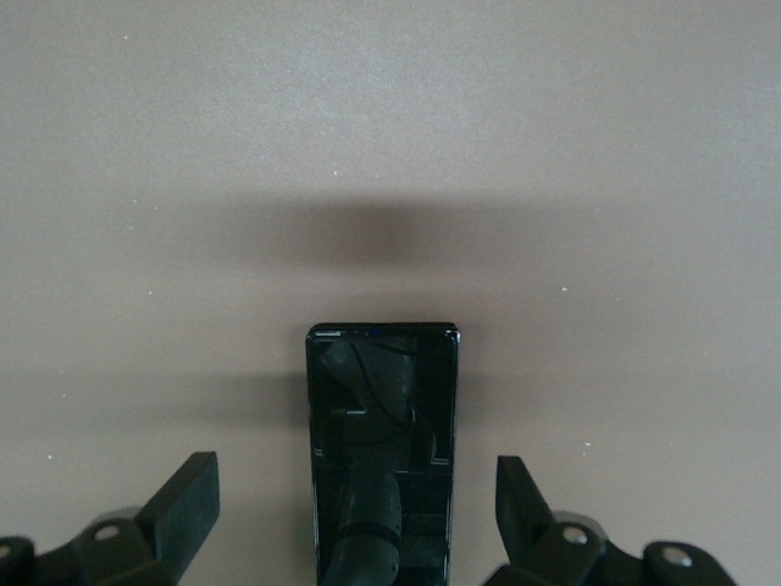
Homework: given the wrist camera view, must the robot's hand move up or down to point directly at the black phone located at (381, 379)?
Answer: up
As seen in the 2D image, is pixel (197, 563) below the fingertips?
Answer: yes
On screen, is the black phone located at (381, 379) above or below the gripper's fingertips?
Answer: above
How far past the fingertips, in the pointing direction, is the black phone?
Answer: around 6 cm
